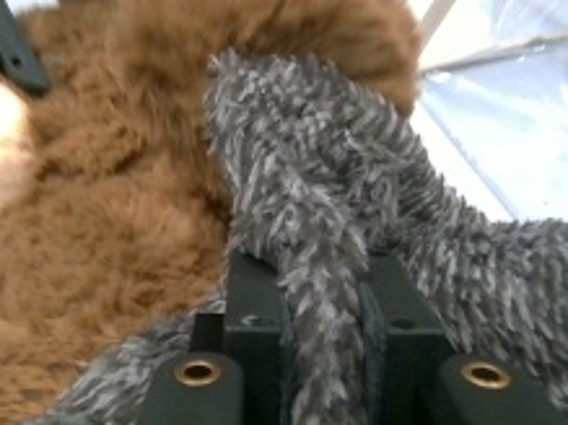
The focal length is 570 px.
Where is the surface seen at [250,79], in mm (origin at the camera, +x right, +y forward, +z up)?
(-8, 126, 29)

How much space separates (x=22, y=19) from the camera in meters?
0.208

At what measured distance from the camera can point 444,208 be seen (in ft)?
0.392

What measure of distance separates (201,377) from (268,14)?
3.50 inches

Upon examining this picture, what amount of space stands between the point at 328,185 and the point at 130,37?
90 millimetres

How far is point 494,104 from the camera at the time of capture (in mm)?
359

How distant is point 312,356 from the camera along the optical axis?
0.078 metres

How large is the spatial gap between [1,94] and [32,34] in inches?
1.69

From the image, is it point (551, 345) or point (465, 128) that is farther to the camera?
point (465, 128)

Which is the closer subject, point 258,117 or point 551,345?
point 551,345

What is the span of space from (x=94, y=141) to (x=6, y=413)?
0.263 ft

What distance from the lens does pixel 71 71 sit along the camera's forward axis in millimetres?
183

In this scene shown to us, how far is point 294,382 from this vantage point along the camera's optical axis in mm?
78

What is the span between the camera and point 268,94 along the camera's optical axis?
119 mm

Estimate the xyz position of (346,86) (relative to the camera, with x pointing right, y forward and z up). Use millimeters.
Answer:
(14, 128, 28)

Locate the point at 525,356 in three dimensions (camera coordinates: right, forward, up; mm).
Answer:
(39, 92, -23)

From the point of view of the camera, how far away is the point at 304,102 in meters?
0.118

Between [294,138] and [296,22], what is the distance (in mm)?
37

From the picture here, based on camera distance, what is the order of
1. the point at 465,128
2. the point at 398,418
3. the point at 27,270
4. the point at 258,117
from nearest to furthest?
the point at 398,418, the point at 258,117, the point at 27,270, the point at 465,128

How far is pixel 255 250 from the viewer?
9.1 centimetres

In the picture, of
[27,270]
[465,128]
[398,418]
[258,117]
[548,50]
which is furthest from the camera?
[548,50]

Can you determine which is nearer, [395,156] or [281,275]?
[281,275]
